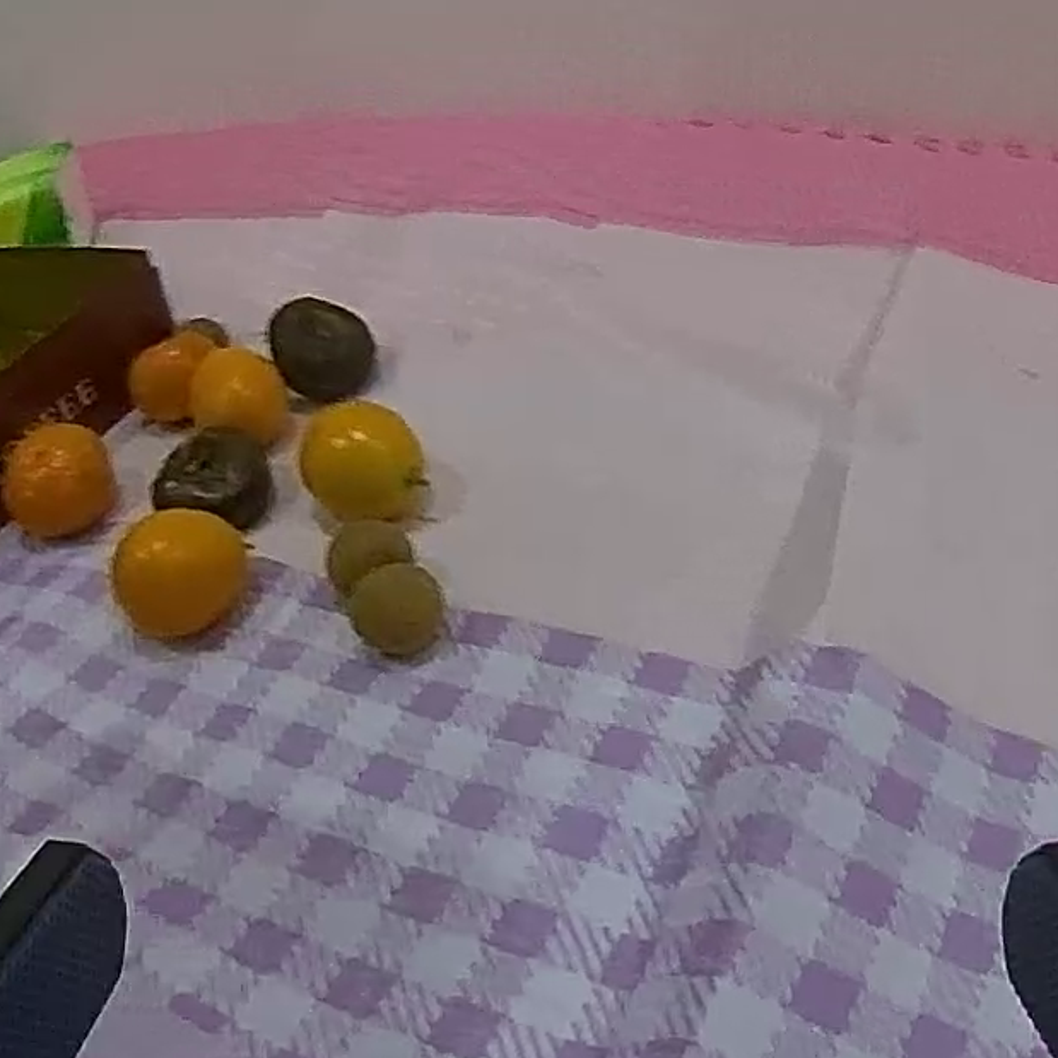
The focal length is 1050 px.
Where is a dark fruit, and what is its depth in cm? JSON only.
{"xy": [223, 469], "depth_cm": 34.4}
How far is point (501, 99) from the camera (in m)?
0.596
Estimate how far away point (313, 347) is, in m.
0.386
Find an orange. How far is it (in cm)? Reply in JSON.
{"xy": [175, 568], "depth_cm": 29.5}
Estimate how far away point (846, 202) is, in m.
0.480
